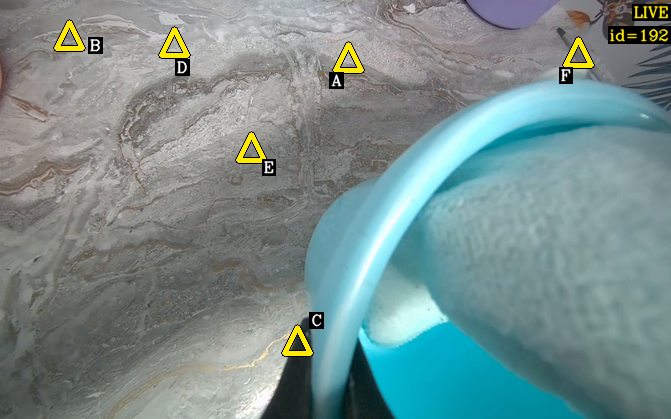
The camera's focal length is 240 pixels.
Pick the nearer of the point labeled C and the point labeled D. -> point labeled C
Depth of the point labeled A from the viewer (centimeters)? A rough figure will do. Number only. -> 30
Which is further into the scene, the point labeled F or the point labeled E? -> point labeled F
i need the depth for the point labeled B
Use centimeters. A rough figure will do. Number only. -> 24
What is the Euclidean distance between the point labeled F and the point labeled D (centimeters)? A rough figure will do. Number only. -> 57
